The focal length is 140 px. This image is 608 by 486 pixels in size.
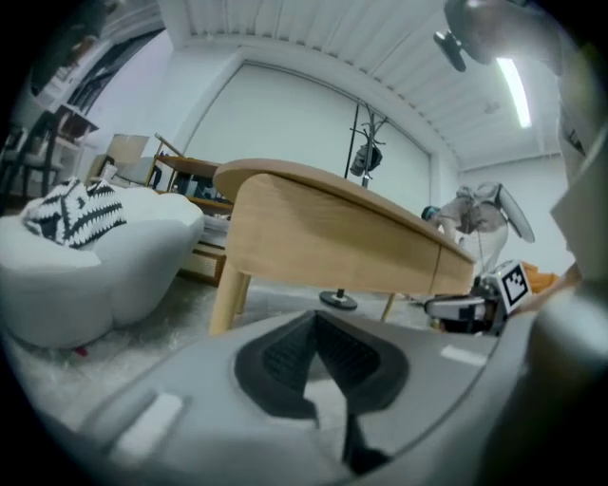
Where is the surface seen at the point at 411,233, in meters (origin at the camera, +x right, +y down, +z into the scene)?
(0.178, -0.011, 0.220)

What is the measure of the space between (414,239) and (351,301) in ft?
2.936

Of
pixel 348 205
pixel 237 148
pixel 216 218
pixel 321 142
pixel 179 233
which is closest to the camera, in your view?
pixel 348 205

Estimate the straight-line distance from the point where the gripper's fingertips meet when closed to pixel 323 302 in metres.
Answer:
0.878

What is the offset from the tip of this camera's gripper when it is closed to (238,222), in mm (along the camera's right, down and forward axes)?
(-84, -72, 33)

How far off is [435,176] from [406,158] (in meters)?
0.762

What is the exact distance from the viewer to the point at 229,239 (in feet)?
0.473

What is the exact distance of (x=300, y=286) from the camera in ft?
3.731

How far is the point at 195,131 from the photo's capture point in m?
1.004

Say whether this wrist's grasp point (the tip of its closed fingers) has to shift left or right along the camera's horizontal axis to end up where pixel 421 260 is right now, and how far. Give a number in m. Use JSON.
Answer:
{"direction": "right", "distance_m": 0.208}

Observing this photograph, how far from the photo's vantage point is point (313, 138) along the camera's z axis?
137.3 cm

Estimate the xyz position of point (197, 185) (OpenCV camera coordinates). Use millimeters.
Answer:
(-1349, -652, 1394)

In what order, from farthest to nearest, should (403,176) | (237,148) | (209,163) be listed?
(403,176) → (237,148) → (209,163)

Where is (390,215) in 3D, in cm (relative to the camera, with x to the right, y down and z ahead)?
(11.7, -3.5, 19.1)

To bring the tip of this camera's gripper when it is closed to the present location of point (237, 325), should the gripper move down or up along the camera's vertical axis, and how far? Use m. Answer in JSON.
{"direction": "down", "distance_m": 0.257}

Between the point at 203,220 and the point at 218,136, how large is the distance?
1227 mm

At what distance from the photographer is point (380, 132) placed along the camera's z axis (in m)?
1.635

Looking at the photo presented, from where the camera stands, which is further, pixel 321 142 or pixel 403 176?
pixel 403 176

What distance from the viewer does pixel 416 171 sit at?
188.4 centimetres

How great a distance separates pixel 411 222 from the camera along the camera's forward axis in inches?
7.74

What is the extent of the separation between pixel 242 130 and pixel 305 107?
783 millimetres

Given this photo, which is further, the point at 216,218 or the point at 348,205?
the point at 216,218

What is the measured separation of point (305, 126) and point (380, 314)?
6.255ft

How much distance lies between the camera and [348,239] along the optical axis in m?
0.181

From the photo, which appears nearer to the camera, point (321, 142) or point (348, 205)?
point (348, 205)

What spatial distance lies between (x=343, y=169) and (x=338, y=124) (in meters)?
0.613

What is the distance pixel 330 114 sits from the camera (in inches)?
55.67
